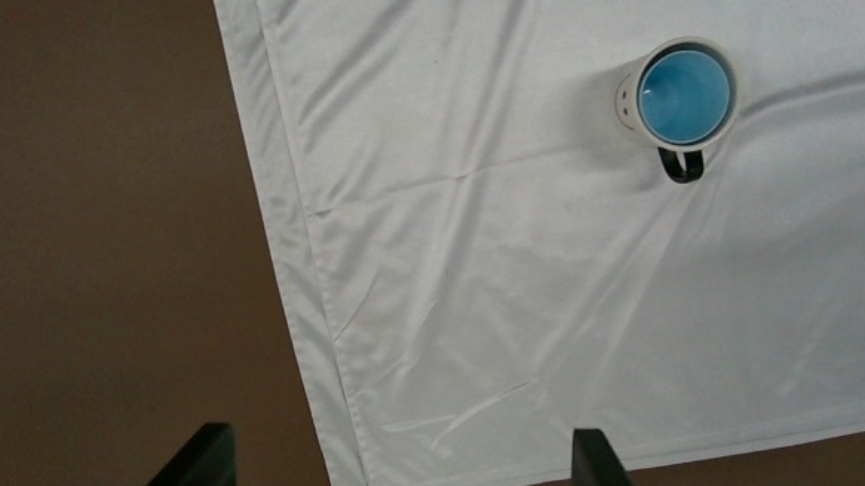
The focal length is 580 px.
side shift to align with the cloth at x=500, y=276 - 2.8 inches right
fingers to the cloth forward along the gripper's pointing direction - 17.1 inches
